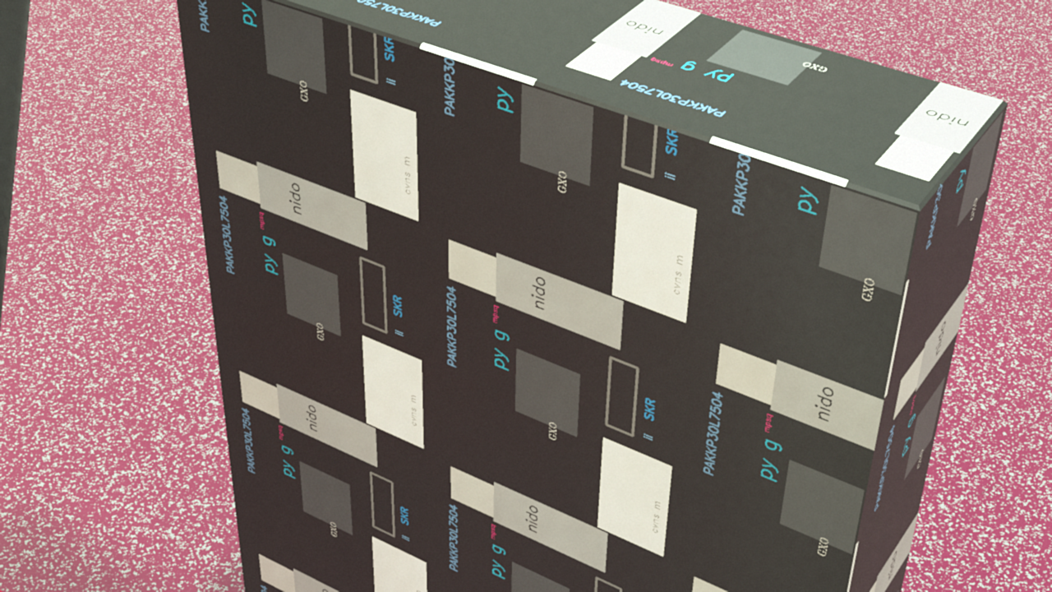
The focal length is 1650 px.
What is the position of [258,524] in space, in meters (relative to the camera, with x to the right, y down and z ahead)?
(-0.087, 0.075, 0.539)

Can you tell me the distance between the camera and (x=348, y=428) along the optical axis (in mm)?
487

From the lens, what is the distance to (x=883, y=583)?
1.462 feet

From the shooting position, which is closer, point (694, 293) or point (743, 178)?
point (743, 178)

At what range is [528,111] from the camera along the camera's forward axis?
15.22 inches

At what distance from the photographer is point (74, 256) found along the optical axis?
2.634 feet

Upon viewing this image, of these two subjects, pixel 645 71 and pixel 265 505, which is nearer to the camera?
pixel 645 71

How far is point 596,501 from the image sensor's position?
443mm

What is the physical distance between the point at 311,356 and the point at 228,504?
0.206 m

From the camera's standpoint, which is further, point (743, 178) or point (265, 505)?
point (265, 505)

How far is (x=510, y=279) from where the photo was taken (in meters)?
0.418

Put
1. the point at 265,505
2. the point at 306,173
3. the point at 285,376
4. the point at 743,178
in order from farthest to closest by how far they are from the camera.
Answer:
1. the point at 265,505
2. the point at 285,376
3. the point at 306,173
4. the point at 743,178

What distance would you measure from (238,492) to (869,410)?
238 mm

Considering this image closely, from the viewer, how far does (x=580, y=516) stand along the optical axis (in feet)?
1.474

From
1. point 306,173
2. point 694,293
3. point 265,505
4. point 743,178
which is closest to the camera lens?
point 743,178

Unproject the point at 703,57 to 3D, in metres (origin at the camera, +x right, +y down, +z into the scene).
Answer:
(0.042, -0.057, 0.393)

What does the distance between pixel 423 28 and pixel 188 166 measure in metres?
0.493

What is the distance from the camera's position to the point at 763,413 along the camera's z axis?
394 mm

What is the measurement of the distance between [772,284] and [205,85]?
168mm

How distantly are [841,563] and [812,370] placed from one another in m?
0.056

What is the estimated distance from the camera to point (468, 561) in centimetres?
48.7

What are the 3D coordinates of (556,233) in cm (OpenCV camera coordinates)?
(0.7, -1.5, 40.1)

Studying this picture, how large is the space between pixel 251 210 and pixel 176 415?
0.883 feet
